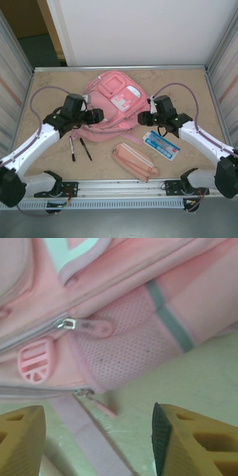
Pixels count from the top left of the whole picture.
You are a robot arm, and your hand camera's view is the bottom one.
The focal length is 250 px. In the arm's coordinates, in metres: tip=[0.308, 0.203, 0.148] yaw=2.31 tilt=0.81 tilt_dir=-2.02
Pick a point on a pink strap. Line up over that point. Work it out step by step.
Pink strap: at (88, 436)
Spot straight below the gripper: (160, 404)
Gap right in the picture: about -0.069 m
Gap up in the picture: about -0.029 m
Picture right, in the arm's axes = (cos(yaw), sin(yaw)) = (cos(2.31), sin(2.31)) = (-0.674, 0.739)
Picture up, in the arm's axes = (-sin(yaw), cos(yaw)) = (-0.739, -0.674)
Move = gap right * picture right + gap up * picture up = -0.069 * (-0.674, 0.739) + (-0.029) * (-0.739, -0.674) = (0.068, -0.031) m
Goal = tip + move = (0.308, 0.203) + (0.068, -0.031) = (0.376, 0.172) m
Distance to move = sqrt(0.068^2 + (-0.031)^2) = 0.075 m
Lined up already (within 0.02 m)? 0.075 >= 0.02, so no
